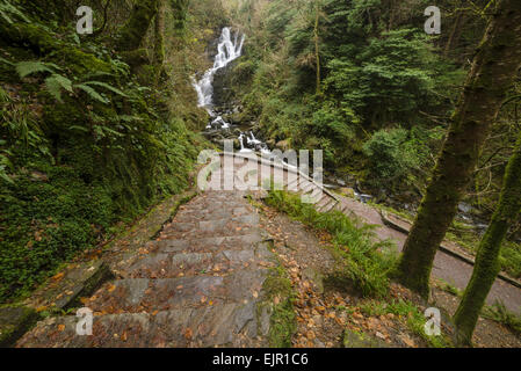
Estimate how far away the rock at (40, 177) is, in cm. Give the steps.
Edges: (30, 175), (48, 178)
Physical size ≈ 23.1 cm
Size in pixels = sqrt((48 - 30)^2 + (178 - 175)^2) = 18 px
Focal length ≈ 200 px
Distance from the camera = focal length * physical size / size in pixels = 200 * 23.1 / 18 = 256.7 cm
